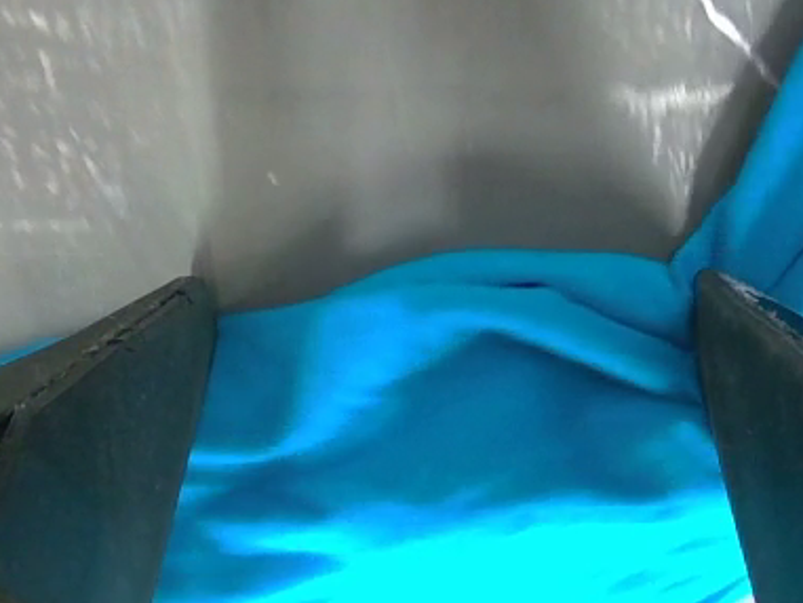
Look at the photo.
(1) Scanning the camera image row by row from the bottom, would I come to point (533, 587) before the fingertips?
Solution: yep
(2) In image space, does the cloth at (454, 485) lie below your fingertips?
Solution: yep
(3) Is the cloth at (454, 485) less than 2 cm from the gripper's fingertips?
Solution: nope
